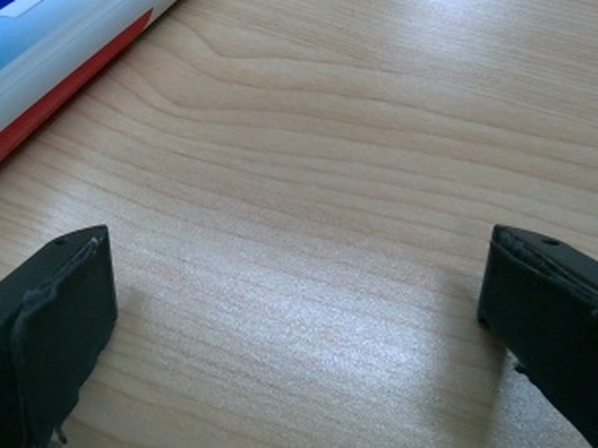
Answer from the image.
> How much more distant than the point at (313, 356) is the point at (187, 103)? Tell me briefly.
3.1 centimeters farther.
> How much more distant than the point at (298, 126) is the point at (541, 18)? Tell me briefly.
2.8 centimeters farther.
> How much more distant than the point at (288, 256) is the point at (406, 120)? Tell me briefly.
2.3 centimeters farther.
> Please estimate how far the point at (541, 18) lies from the point at (187, 103). Answer in a sentence.
They're about 12.6 centimeters apart.
> What is the distance between the camera and the point at (203, 201)? Tell me briefly.
Roughly 11.4 centimeters.
